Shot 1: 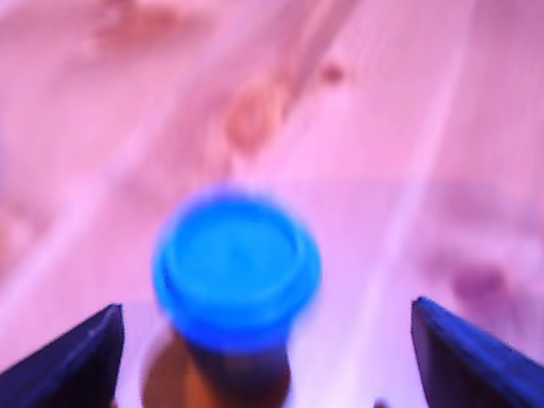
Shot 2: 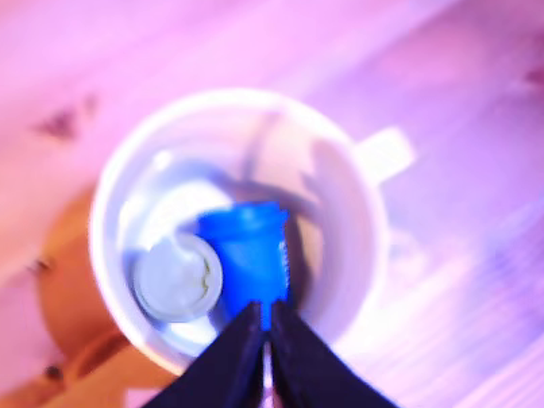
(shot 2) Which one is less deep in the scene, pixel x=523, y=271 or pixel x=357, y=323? pixel x=357, y=323
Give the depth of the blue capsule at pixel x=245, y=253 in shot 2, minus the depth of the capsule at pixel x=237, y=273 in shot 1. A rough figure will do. 9 cm
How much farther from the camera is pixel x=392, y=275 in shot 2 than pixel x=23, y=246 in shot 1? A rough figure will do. 8 cm
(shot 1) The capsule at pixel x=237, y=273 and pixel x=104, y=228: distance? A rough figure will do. around 7 cm
